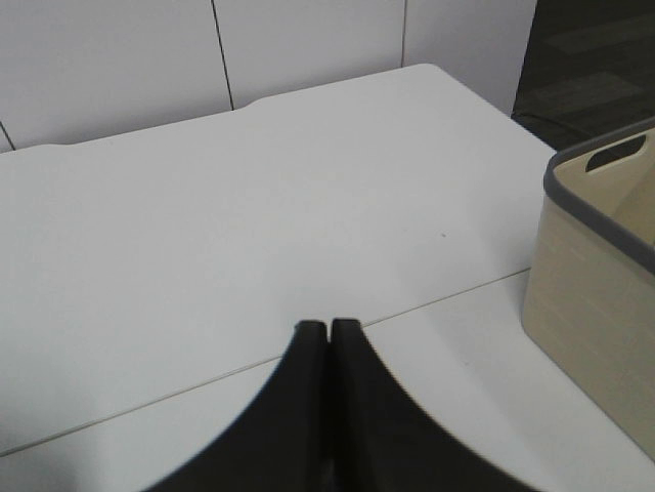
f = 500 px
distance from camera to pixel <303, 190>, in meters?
0.796 meters from the camera.

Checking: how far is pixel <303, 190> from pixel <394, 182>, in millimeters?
Somewhere around 145 millimeters.

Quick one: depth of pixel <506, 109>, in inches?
Approximately 57.4 inches.

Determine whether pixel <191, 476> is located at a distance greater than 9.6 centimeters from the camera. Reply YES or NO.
NO.

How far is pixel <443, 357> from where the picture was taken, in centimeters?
It's roughly 55.6 centimeters from the lens.

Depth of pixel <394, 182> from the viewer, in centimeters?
Somewhere near 80.1 centimeters.

